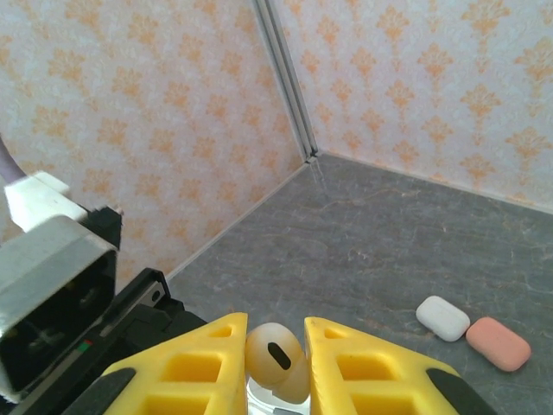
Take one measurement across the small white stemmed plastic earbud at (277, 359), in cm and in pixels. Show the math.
Physical size: about 2.0 cm
Edge pixels: (277, 323), (277, 397)
Size in pixels = 397 - 323 = 74 px
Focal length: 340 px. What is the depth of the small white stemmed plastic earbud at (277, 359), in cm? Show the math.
Distance from the camera = focal length * physical size / size in pixels = 340 * 2.0 / 74 = 9.2 cm
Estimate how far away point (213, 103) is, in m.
0.726
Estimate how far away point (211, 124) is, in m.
0.736
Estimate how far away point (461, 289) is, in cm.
46.8
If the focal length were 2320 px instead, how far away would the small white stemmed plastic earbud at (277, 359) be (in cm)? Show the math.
Distance from the camera = focal length * physical size / size in pixels = 2320 * 2.0 / 74 = 62.7 cm
